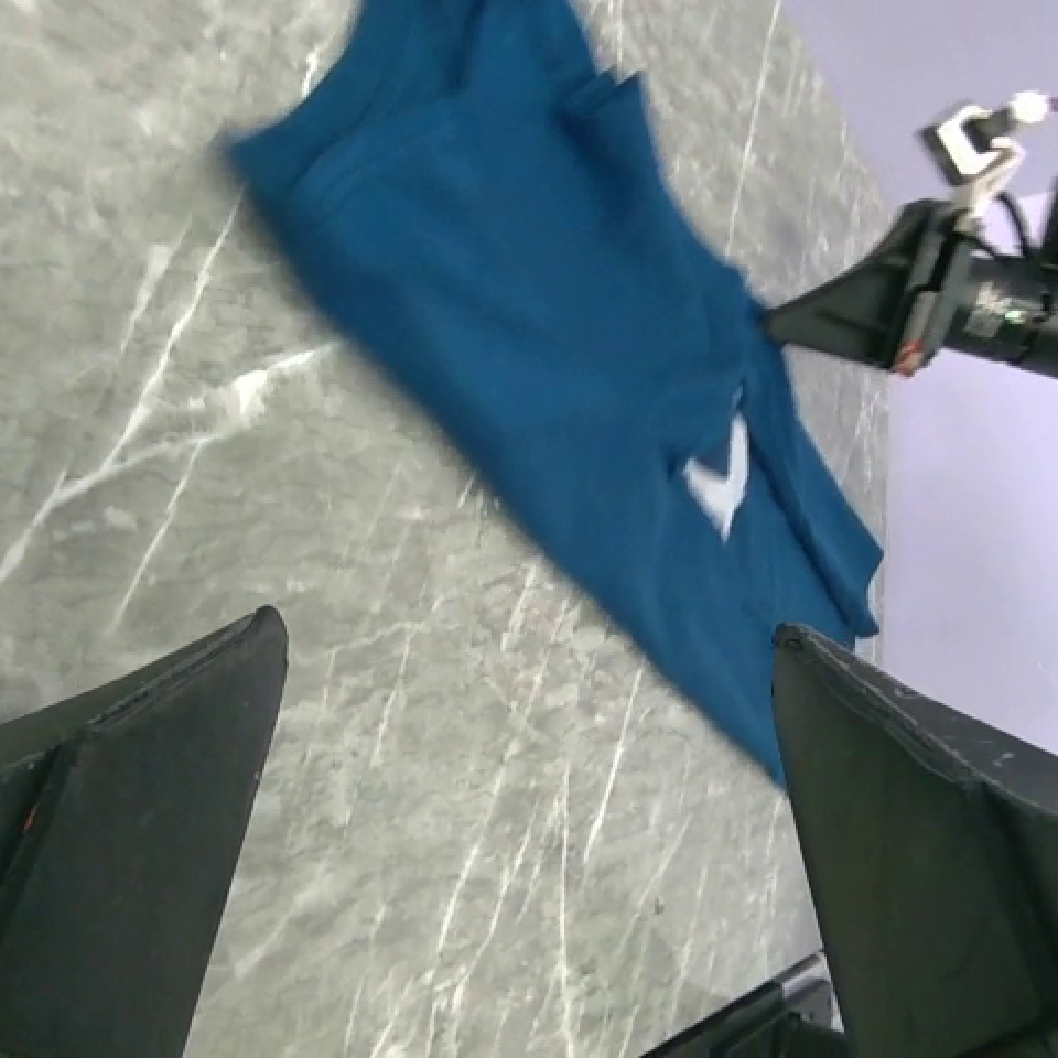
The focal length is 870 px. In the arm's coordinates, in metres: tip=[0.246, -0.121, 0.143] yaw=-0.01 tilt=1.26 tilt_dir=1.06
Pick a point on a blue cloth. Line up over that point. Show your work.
Blue cloth: pixel (461, 192)
Where the gripper would land: (114, 628)
Error right in the picture ≈ 0.112 m
Error up in the picture ≈ 0.165 m
Picture right, in the arm's axes = (cos(yaw), sin(yaw)) = (cos(-0.01), sin(-0.01)) = (1.000, -0.010)
Picture up, in the arm's axes = (-sin(yaw), cos(yaw)) = (0.010, 1.000)
Move = error right · picture right + error up · picture up = 0.112 · (1.000, -0.010) + 0.165 · (0.010, 1.000) = (0.114, 0.164) m
Target = tip + move = (0.246, -0.121) + (0.114, 0.164) = (0.360, 0.043) m
Length of the move = √(0.114² + 0.164²) = 0.200 m
Lined up before moving (within 0.02 m)? 0.200 ≥ 0.02, so no
